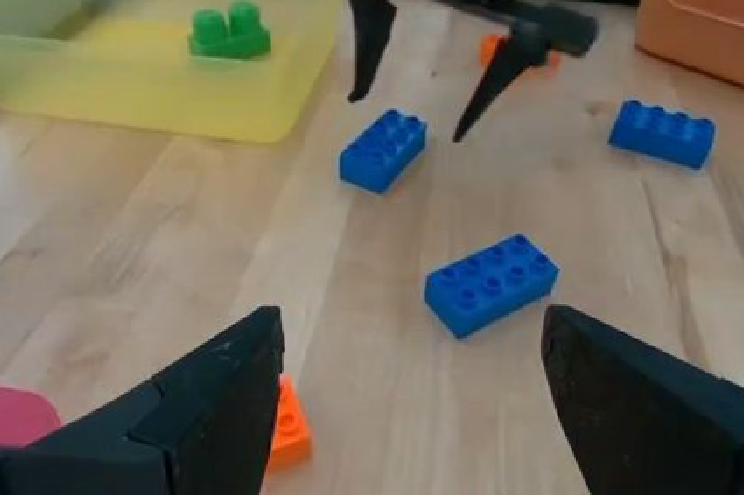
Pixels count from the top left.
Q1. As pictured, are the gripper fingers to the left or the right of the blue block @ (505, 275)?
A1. left

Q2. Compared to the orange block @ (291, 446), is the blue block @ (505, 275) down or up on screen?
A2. up

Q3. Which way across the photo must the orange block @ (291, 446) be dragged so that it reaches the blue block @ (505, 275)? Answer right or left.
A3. right

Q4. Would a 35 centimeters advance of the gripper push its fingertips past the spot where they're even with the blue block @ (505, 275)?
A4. yes

